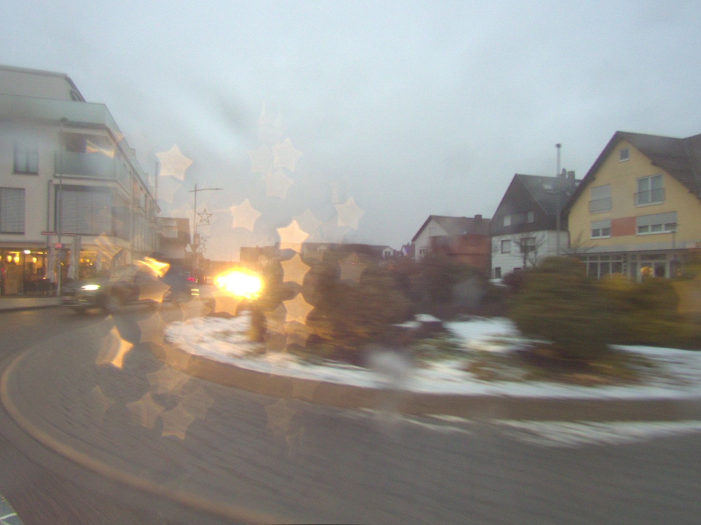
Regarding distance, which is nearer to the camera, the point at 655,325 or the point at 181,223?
the point at 655,325

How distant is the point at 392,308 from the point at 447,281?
2505mm

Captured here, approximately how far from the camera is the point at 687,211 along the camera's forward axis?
31206 millimetres

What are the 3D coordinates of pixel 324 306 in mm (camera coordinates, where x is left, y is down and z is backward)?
(367, 609, -6165)

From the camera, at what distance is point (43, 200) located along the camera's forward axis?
74.8 ft

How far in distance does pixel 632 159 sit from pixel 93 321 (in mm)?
38111

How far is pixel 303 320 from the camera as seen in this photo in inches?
247

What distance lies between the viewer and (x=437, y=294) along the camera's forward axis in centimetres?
873

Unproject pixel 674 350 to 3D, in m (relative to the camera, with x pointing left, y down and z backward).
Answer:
(-4.06, 1.08, -5.81)

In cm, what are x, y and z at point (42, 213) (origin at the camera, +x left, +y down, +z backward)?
(1688, -259, -2275)

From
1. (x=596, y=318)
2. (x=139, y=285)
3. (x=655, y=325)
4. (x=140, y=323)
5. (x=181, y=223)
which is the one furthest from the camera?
(x=181, y=223)

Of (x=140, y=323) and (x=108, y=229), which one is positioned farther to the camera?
(x=108, y=229)

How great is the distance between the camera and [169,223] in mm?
71591

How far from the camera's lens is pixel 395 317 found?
7.06 meters

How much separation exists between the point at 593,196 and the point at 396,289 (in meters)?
37.5

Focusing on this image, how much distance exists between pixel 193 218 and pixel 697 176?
36855mm

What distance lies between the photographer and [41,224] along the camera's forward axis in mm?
22727

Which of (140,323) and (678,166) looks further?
(678,166)

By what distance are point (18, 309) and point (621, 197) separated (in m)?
39.7

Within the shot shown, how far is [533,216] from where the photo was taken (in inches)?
1883

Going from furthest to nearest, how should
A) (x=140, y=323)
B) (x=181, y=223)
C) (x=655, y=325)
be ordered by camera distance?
(x=181, y=223), (x=140, y=323), (x=655, y=325)

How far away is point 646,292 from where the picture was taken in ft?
21.3

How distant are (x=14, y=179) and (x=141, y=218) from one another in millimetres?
13533
